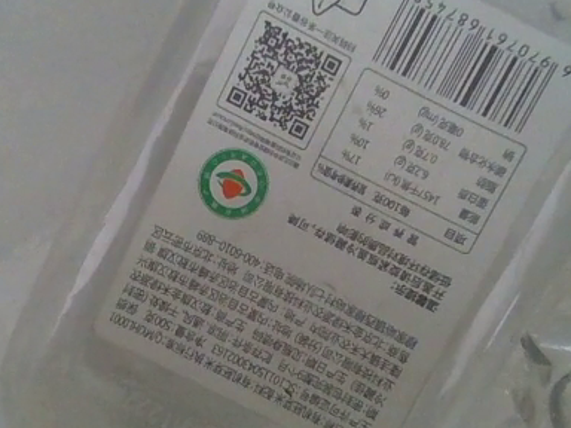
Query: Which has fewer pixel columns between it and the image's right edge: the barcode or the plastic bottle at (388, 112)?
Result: the barcode
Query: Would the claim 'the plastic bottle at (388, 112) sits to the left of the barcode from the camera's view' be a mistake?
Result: no
